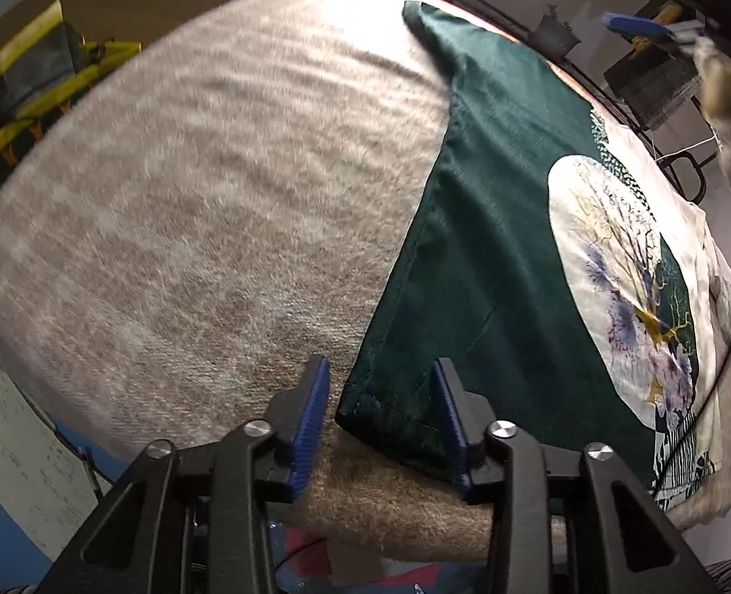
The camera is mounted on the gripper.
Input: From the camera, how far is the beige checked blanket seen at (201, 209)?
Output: ~5.3 inches
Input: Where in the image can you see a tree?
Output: (624, 285)
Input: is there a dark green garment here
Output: yep
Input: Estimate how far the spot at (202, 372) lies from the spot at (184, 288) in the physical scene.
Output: ~1.4 inches
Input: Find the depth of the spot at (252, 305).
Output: ~5.0 inches
